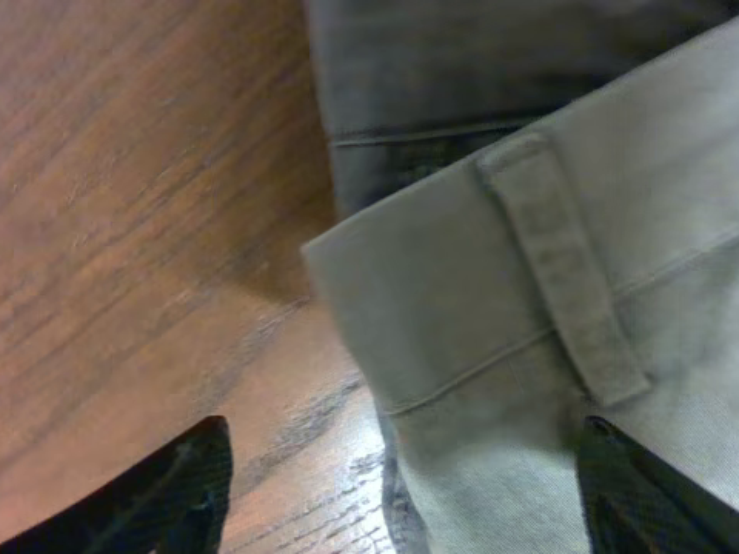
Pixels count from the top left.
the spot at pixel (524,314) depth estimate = 3.5in
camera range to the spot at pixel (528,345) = 3.5in
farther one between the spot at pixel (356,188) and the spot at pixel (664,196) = The spot at pixel (356,188)
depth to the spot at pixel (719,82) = 3.1in
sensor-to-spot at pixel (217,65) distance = 4.7in
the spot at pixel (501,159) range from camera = 3.2in
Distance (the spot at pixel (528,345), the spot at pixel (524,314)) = 0.2in
